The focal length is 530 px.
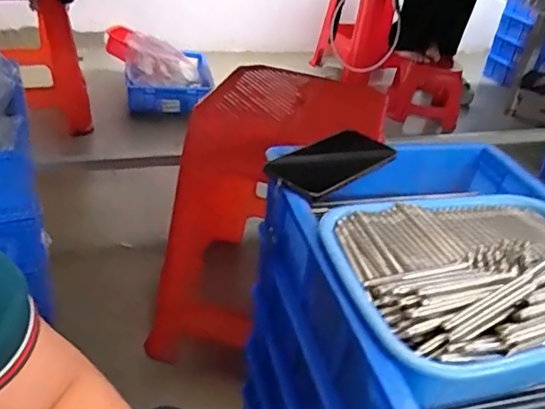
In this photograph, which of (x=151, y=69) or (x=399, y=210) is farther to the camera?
(x=151, y=69)

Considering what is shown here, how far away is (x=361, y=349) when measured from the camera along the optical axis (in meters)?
0.38

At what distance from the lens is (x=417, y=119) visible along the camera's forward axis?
6.452ft

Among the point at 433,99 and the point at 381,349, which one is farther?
the point at 433,99

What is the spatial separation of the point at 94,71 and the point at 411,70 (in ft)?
4.03

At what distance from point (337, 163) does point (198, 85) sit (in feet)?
3.21

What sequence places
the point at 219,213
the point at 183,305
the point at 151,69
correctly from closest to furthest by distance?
the point at 219,213, the point at 183,305, the point at 151,69

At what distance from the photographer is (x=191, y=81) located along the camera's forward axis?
1.73 meters

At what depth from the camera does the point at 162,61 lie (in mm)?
1726

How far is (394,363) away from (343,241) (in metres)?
0.13

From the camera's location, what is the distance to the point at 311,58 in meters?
2.32

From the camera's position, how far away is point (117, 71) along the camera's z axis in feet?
6.62

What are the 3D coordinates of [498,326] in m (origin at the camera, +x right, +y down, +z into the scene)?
(0.167, 0.090, 0.391)

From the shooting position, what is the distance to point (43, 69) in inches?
70.04

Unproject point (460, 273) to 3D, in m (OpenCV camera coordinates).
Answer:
(0.153, 0.056, 0.430)

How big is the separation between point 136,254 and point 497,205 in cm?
85.5

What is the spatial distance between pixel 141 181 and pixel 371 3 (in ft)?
3.15

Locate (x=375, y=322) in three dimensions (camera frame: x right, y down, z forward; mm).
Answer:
(75, 86, 384)

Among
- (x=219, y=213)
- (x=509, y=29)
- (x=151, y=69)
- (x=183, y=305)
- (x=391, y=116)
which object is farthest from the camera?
(x=509, y=29)

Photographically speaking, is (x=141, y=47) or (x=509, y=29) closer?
(x=141, y=47)

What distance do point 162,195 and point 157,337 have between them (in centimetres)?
66.3

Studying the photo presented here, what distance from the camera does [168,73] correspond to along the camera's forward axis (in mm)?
1727

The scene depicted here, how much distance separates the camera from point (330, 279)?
1.413ft
